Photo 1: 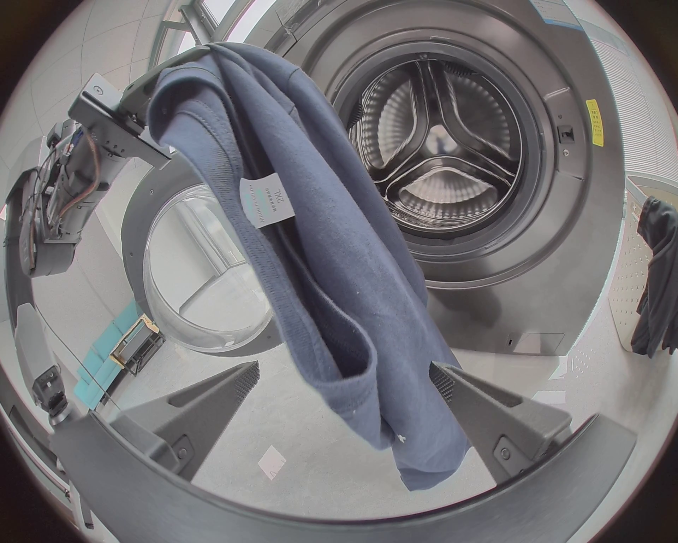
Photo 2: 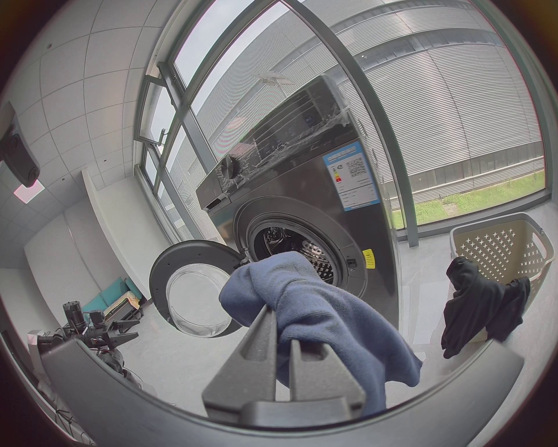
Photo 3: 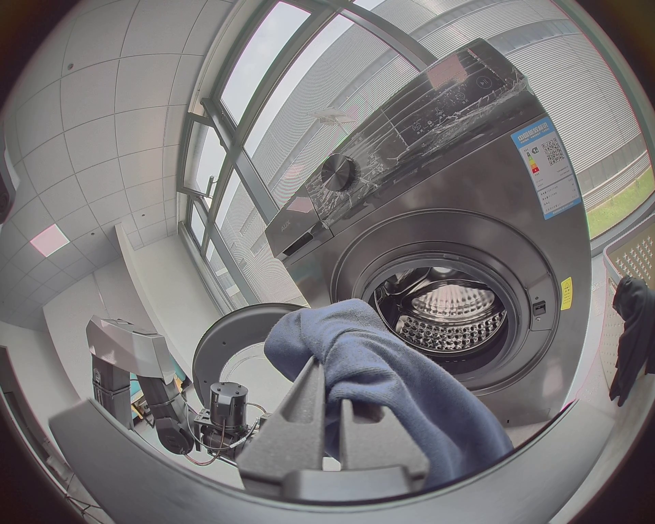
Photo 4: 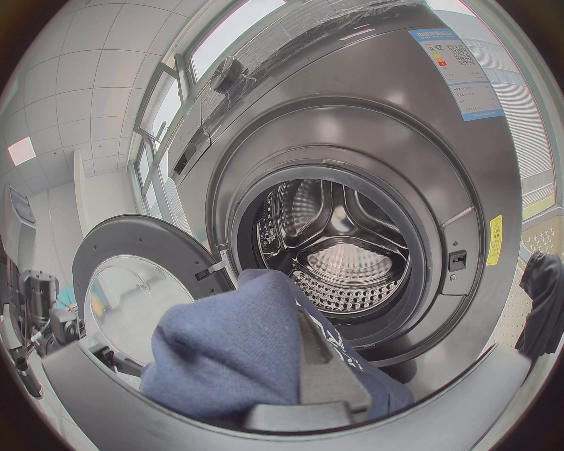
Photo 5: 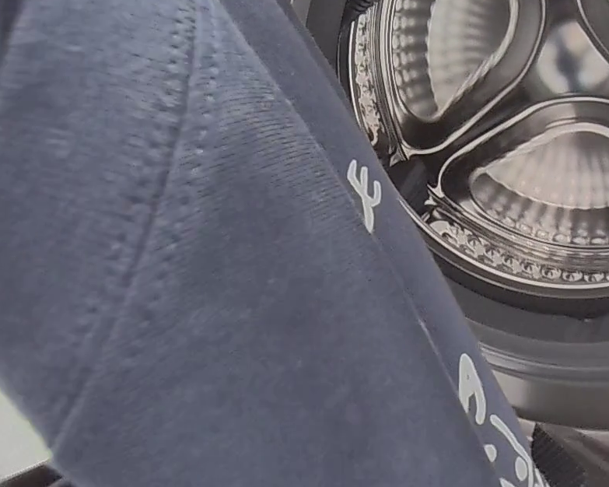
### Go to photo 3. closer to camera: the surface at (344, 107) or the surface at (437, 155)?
Between the surface at (344, 107) and the surface at (437, 155), the one that comes first in depth is the surface at (437, 155).

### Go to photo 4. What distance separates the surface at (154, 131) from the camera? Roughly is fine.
Seen from the camera, the surface at (154, 131) lies at a depth of 188 centimeters.

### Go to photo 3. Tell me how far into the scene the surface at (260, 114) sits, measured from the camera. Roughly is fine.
The camera's distance to the surface at (260, 114) comes out to 121 centimeters.

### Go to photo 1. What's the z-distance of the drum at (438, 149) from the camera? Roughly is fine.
The camera is separated from the drum at (438, 149) by 39 centimeters.

